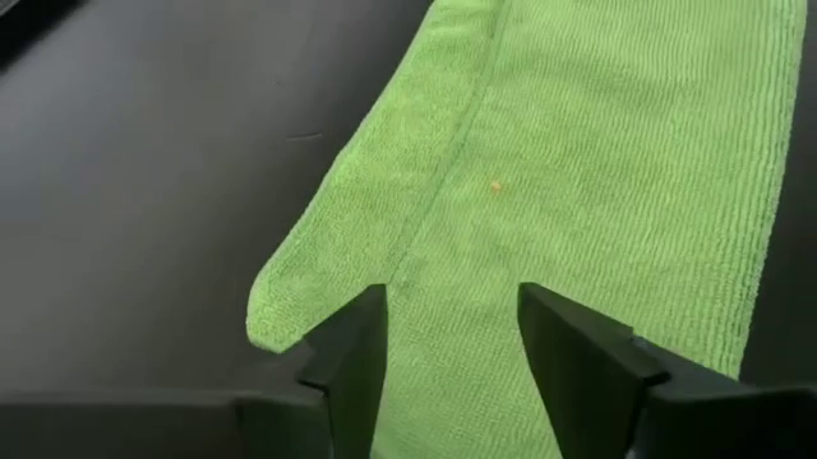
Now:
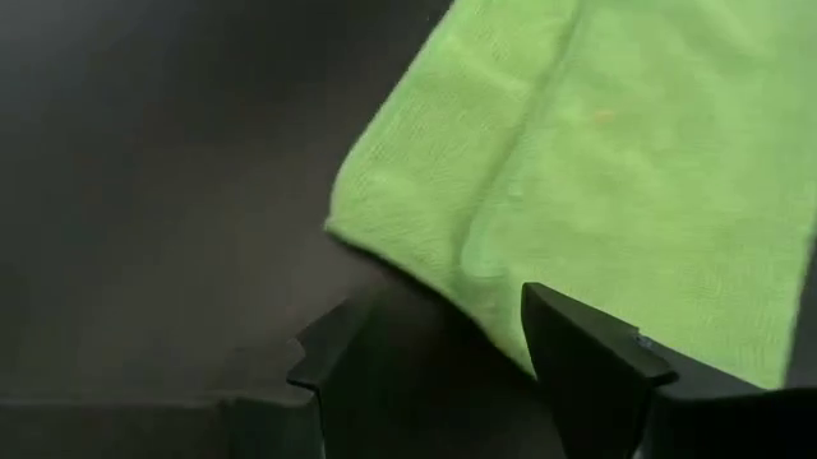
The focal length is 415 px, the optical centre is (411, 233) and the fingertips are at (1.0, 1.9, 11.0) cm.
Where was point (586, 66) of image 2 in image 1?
[478, 143]
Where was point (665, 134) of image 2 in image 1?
[568, 189]
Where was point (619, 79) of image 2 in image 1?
[513, 147]
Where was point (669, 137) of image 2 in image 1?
[573, 191]
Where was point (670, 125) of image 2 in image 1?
[575, 179]
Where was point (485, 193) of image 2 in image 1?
[378, 282]
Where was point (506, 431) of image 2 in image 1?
out of view
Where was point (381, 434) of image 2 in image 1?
out of view
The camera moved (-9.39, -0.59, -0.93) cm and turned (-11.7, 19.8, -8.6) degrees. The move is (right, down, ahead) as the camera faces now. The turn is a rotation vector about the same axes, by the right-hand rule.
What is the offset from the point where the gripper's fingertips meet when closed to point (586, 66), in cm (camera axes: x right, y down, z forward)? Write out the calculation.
In image 1: (478, 143)
Lens distortion: small
Corrected for the turn = (478, 143) rotated by (11.7, -19.8, 8.6) degrees = (353, 49)
Parallax in x = 353 − 586 = -233 px
Pixels from centre = 353 − 411 = -58 px
Depth = (focal length × move right − pixels from centre × move ahead) / parallax = (415 × (-9.39) − (-58) × (-0.93)) / (-233) = (-3896.85 − 53.94) / (-233) = -3950.79 / (-233) = 17.0 cm
Right of the camera = (x − centre x) × depth / focal length = (586 − 411) × 17.0 / 415 = 7.2 cm
Down from the camera = (y − centre y) × depth / focal length = (66 − 233) × 17.0 / 415 = -6.8 cm
From the fingertips = (right, down, depth) − fingertips = (7.2, -6.8, 17.0) − (1.0, 1.9, 11.0) = (6.2, -8.7, 6.0) cm
Between the fingers? no
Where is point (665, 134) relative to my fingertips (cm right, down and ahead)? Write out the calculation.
In image 1: (568, 189)
Lens distortion: small
Corrected for the turn = (568, 189) rotated by (11.7, -19.8, 8.6) degrees = (431, 119)
Parallax in x = 431 − 665 = -234 px
Pixels from centre = 431 − 411 = 20 px
Depth = (focal length × move right − pixels from centre × move ahead) / parallax = (415 × (-9.39) − 20 × (-0.93)) / (-234) = (-3896.85 − (-18.6)) / (-234) = -3878.25 / (-234) = 16.6 cm
Right of the camera = (x − centre x) × depth / focal length = (665 − 411) × 16.6 / 415 = 10.2 cm
Down from the camera = (y − centre y) × depth / focal length = (134 − 233) × 16.6 / 415 = -4.0 cm
From the fingertips = (right, down, depth) − fingertips = (10.2, -4.0, 16.6) − (1.0, 1.9, 11.0) = (9.2, -5.9, 5.6) cm
Between the fingers? no
